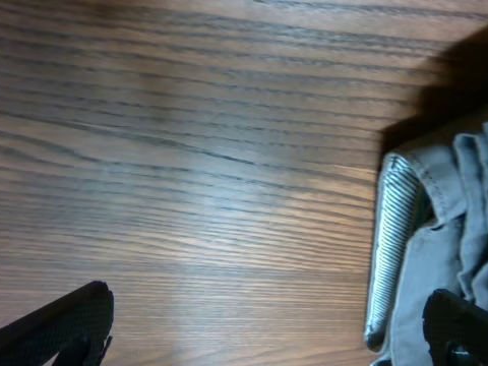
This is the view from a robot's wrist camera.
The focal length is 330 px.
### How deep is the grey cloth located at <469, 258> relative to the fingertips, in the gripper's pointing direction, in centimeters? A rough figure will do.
6 centimeters.

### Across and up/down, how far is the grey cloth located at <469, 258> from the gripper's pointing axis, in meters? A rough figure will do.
0.10 meters to the right; 0.03 meters down.

